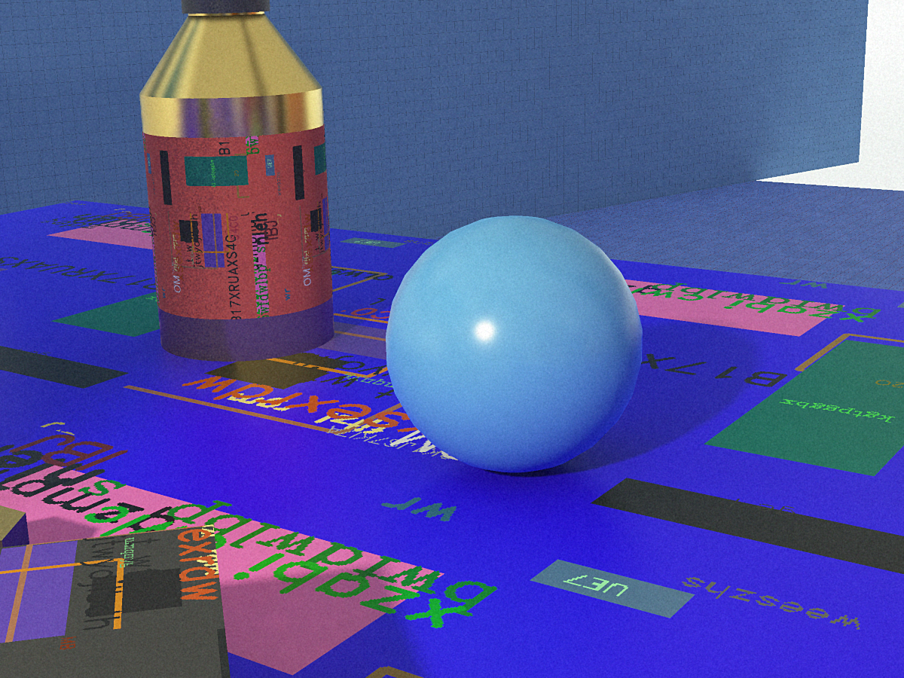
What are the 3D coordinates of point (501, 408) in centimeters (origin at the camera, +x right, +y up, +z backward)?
(1.2, -1.7, -31.2)

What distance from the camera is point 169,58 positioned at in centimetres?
44.1

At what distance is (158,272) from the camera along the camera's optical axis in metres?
0.46

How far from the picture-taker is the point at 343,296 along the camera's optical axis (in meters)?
0.54

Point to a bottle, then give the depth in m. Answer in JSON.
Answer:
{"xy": [237, 189], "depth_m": 0.435}

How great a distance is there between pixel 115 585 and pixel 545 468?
14.4cm

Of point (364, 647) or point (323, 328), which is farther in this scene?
point (323, 328)

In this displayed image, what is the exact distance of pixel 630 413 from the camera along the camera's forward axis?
38.8 cm

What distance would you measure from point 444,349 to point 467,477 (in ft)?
0.15

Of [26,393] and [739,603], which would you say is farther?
[26,393]

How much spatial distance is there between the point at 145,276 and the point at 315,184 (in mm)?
160

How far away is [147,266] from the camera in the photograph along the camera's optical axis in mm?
605

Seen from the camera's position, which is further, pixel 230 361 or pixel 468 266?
pixel 230 361

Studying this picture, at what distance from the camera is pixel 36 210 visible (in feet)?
2.50

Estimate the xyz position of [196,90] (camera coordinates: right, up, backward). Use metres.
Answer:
(-0.084, 0.082, -0.429)

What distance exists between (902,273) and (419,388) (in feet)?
10.73

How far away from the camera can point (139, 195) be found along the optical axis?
3353 mm

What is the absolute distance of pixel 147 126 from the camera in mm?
444
